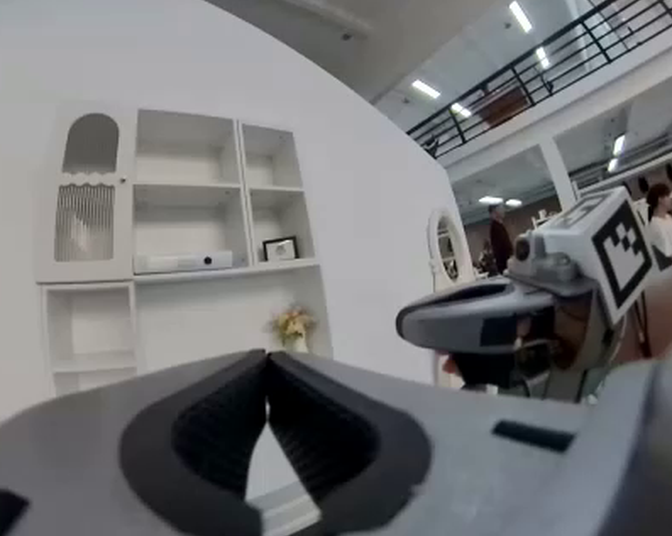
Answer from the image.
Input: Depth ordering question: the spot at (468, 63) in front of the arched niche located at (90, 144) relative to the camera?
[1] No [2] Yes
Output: 1
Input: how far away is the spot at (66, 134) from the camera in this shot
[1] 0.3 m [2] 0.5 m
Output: 2
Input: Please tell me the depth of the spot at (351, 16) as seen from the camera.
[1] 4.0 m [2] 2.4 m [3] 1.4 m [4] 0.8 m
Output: 1
